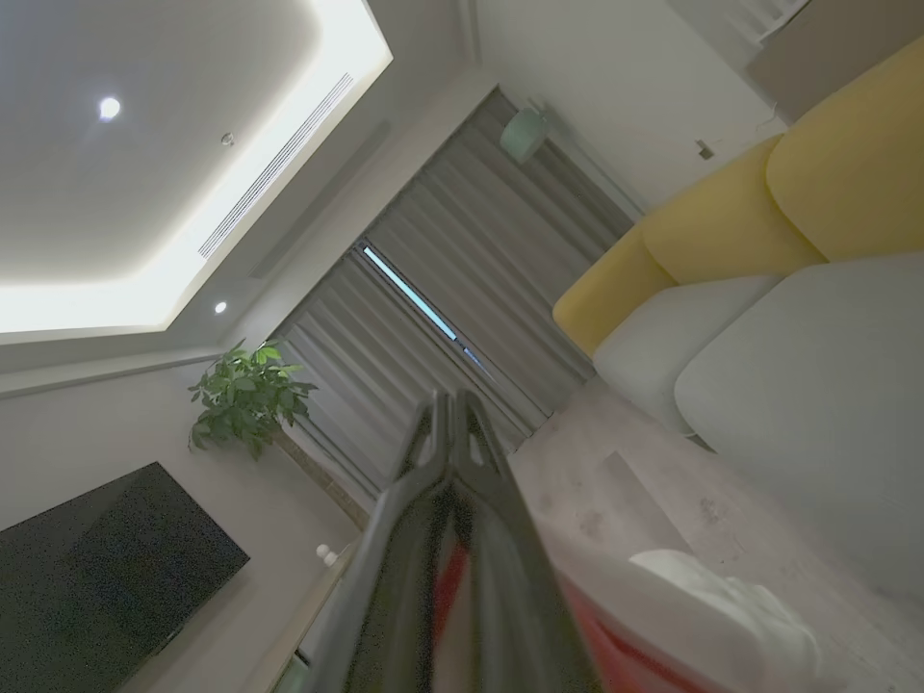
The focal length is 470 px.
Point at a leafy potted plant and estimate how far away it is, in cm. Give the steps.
Position in the image: (251, 397)
Edge pixels: (210, 366), (273, 438)
Span in pixels = sqrt((273 - 210)^2 + (438 - 366)^2) = 96 px
Actual span: about 62.2 cm
Depth = focal length * actual span / span in pixels = 470 * 62.2 / 96 = 304.5 cm
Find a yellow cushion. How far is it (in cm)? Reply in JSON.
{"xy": [914, 166], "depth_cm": 87.6}
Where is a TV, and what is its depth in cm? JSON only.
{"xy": [42, 612], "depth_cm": 151.8}
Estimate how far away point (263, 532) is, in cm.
268.6
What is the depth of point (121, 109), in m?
1.87
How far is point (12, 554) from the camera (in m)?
1.57
